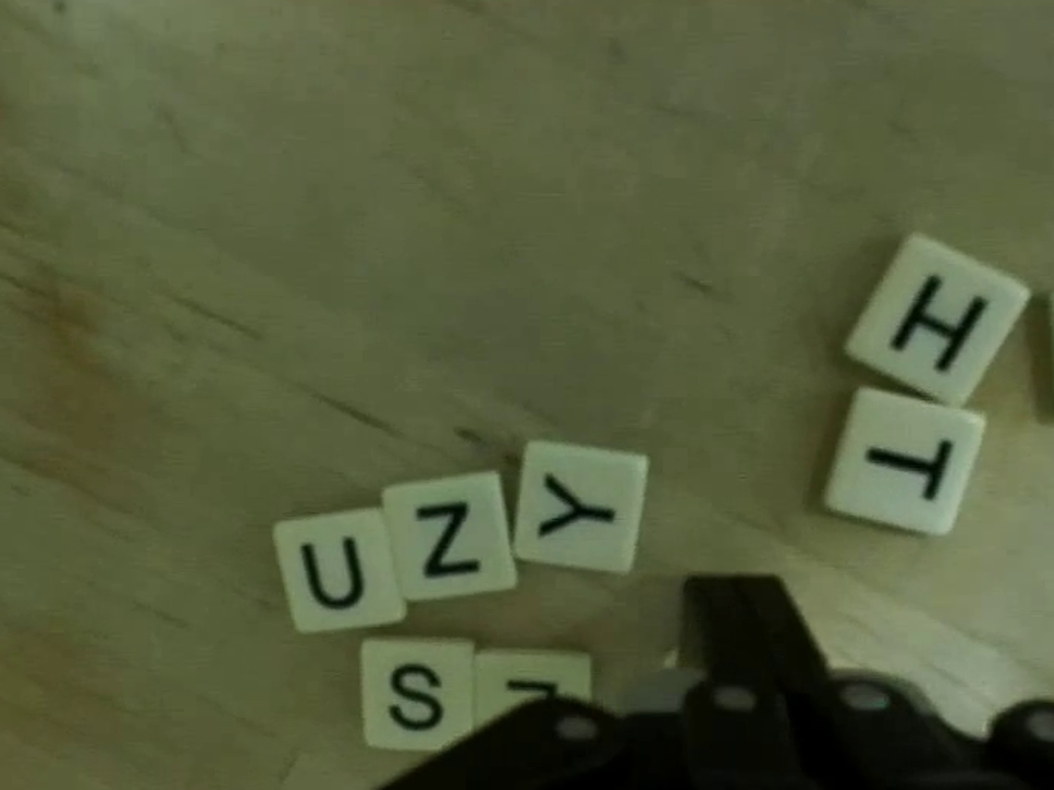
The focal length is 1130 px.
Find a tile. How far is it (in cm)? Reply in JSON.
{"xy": [948, 306], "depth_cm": 15.7}
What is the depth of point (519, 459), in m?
0.175
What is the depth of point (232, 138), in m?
0.169
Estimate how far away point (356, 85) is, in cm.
16.5
